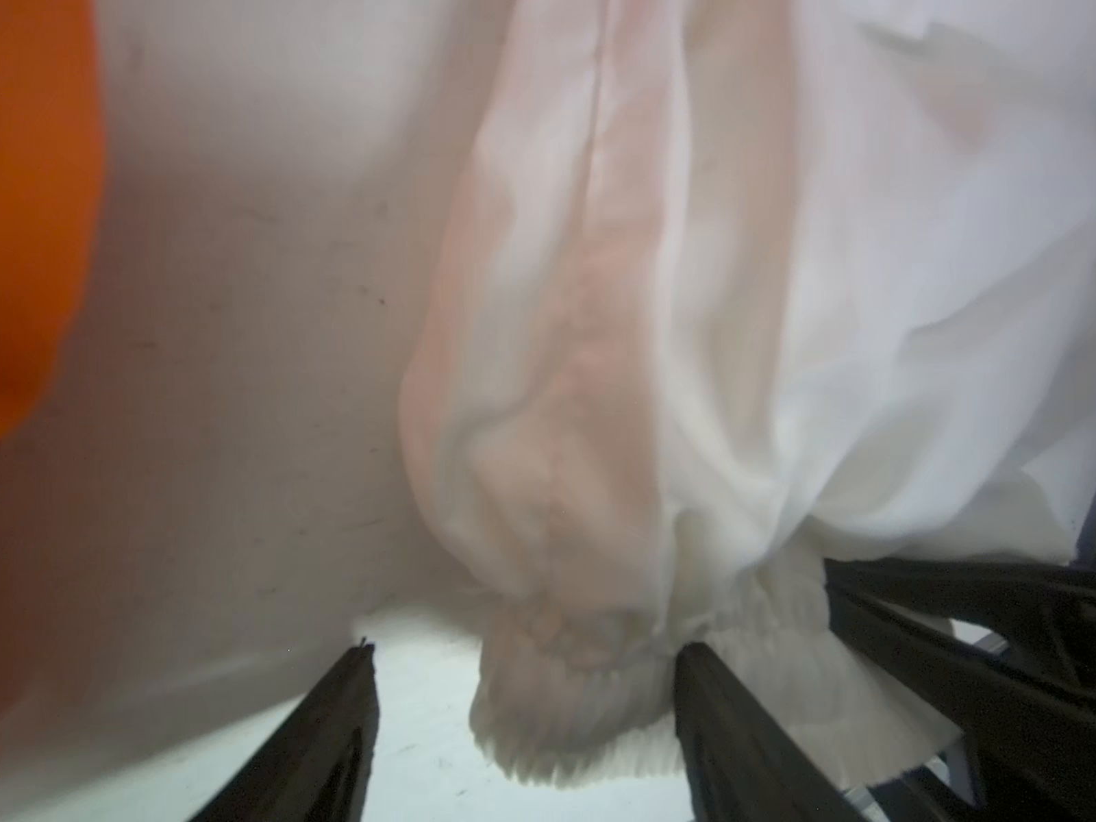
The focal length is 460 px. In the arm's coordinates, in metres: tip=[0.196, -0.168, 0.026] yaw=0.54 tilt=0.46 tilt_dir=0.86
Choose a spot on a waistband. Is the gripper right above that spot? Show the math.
Waistband: at (564, 683)
Spot straight below the gripper: (533, 665)
Error right in the picture ~ 0.002 m
Error up in the picture ~ 0.003 m
Picture right, in the arm's axes = (cos(yaw), sin(yaw)) = (cos(0.54), sin(0.54)) = (0.858, 0.514)
Picture up, in the arm's axes = (-sin(yaw), cos(yaw)) = (-0.514, 0.858)
Move = error right * picture right + error up * picture up = 0.002 * (0.858, 0.514) + 0.003 * (-0.514, 0.858) = (0.000, 0.004) m
Goal = tip + move = (0.196, -0.168) + (0.000, 0.004) = (0.196, -0.164) m
Distance to move = sqrt(0.000**2 + 0.004**2) = 0.004 m
Lined up (within 0.02 m)? 0.004 < 0.02, so yes
